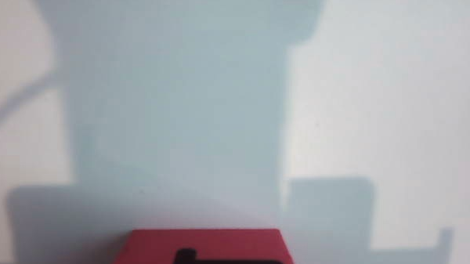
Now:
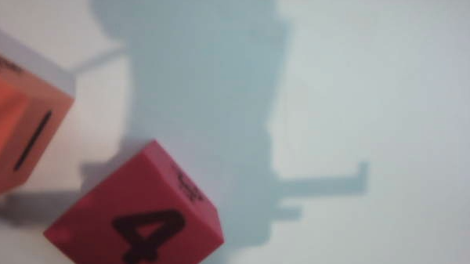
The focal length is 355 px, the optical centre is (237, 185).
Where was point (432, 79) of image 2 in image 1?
out of view
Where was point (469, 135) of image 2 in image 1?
out of view
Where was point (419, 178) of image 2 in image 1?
out of view
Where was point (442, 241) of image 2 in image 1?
out of view
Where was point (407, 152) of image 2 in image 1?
out of view
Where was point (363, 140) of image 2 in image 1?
out of view
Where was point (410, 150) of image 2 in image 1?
out of view
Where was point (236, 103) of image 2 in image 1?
out of view
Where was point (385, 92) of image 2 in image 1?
out of view
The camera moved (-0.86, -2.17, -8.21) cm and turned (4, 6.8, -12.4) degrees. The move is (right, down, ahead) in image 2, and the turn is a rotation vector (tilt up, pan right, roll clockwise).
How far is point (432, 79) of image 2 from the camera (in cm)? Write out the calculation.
Match in image 1: out of view, so can't triangulate
Estimated depth ≈ 19.9 cm
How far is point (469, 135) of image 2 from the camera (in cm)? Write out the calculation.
Match in image 1: out of view, so can't triangulate
Estimated depth ≈ 21.0 cm
